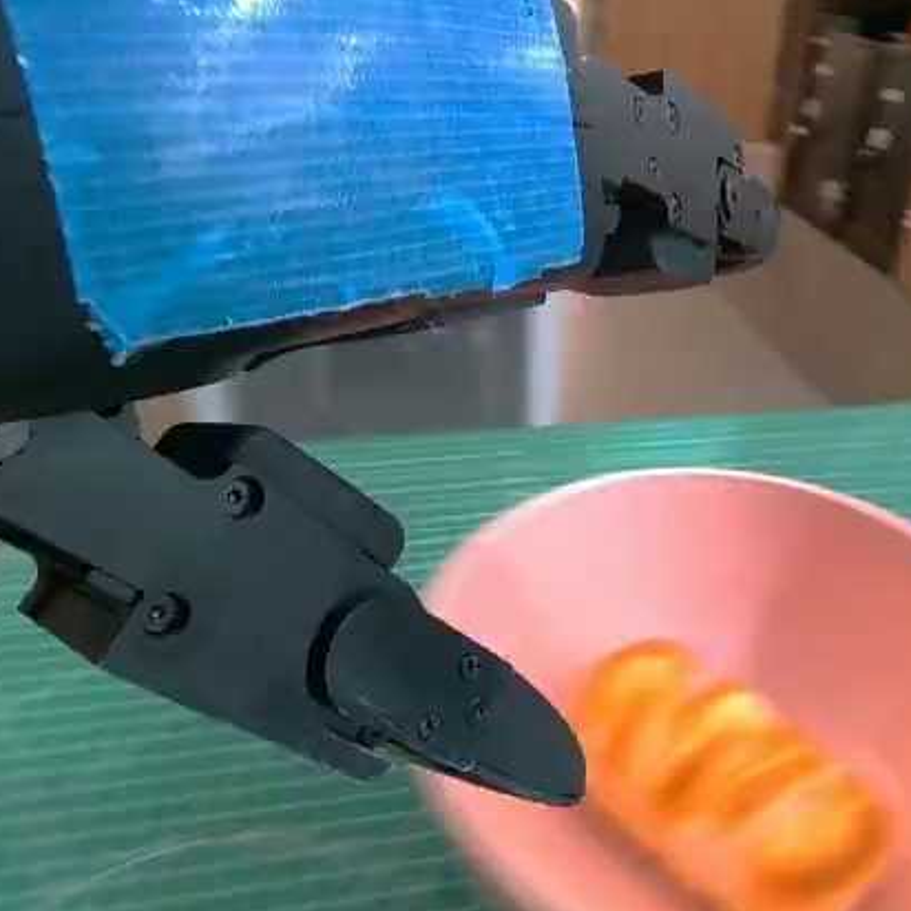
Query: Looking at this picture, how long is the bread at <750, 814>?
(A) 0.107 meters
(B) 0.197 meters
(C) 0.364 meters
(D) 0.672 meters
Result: A
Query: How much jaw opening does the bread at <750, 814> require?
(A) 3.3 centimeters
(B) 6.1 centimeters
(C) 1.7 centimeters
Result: B
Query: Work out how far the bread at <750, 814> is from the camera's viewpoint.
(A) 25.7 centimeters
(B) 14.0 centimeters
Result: A
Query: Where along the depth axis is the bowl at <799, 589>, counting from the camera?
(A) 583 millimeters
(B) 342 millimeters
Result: B
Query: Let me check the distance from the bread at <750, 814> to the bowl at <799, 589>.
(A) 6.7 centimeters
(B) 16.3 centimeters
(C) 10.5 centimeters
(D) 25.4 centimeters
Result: C
